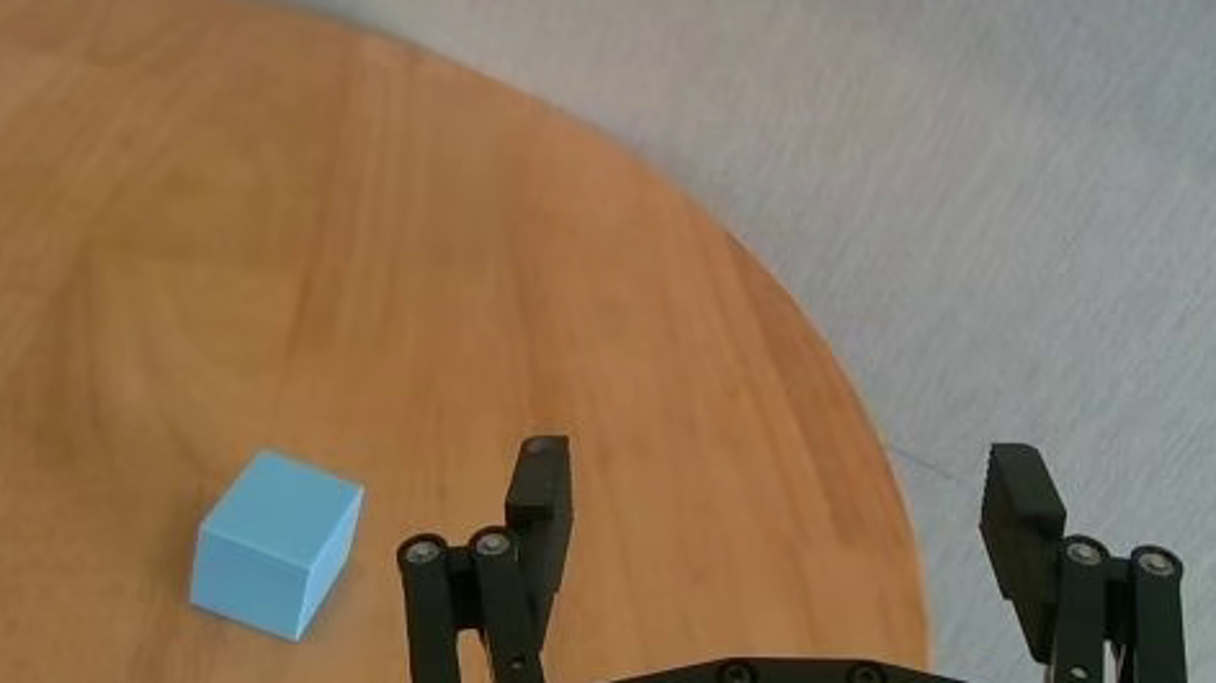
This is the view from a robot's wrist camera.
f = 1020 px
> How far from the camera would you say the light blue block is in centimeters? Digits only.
25.4
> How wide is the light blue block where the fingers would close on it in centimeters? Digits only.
3.6
